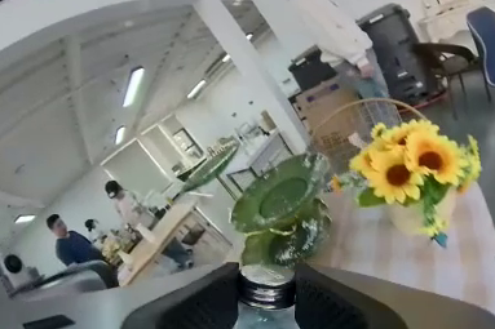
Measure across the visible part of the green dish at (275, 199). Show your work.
Physical size ≈ 18.8 cm
Edge pixels: (237, 229), (327, 161)
Size in pixels = √((327 − 237)² + (229 − 161)²) = 113 px
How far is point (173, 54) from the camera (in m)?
3.041
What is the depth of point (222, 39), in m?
2.071
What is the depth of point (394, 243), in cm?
30.3
